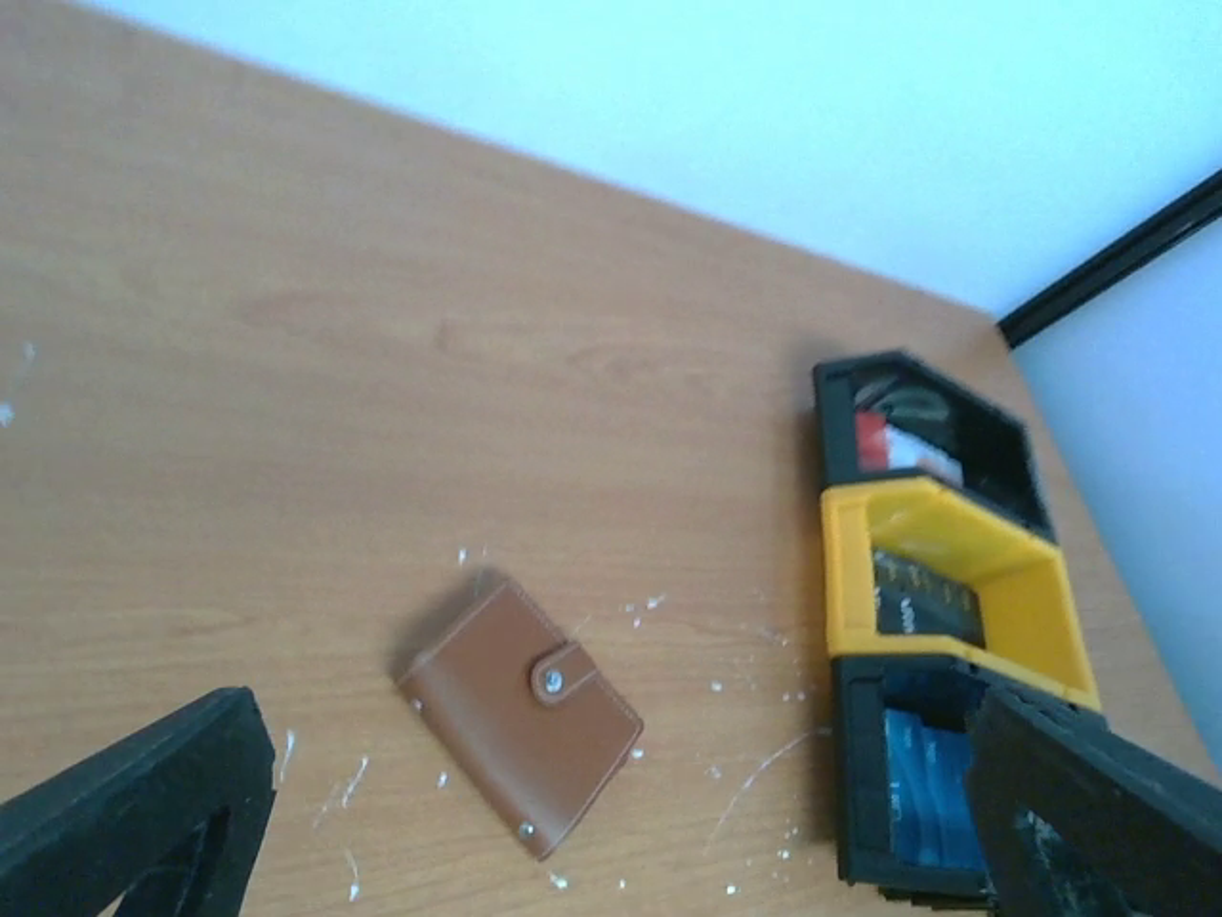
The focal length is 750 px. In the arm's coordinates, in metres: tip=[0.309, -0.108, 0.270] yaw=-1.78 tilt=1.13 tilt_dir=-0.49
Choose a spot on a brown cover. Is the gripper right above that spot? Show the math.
Brown cover: at (541, 749)
Going straight down, the gripper lands at: (271, 896)
Gap right in the image ≈ 0.099 m
Gap up in the image ≈ 0.063 m
Image right, in the arm's axes = (cos(yaw), sin(yaw)) = (cos(-1.78), sin(-1.78)) = (-0.208, -0.978)
Image up, in the arm's axes = (-sin(yaw), cos(yaw)) = (0.978, -0.208)
Move = gap right × image right + gap up × image up = 0.099 × (-0.208, -0.978) + 0.063 × (0.978, -0.208) = (0.041, -0.110) m
Goal = tip + move = (0.309, -0.108) + (0.041, -0.110) = (0.350, -0.218) m
Length of the move = √(0.041² + (-0.110)²) = 0.117 m
Lined up (within 0.02 m)? 0.117 ≥ 0.02, so no
